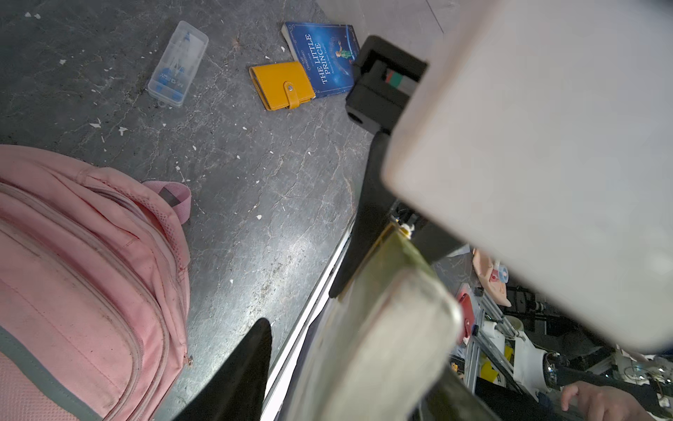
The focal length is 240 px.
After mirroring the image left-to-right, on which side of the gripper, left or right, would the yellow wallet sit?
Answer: right
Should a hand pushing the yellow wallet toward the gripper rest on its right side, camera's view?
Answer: no
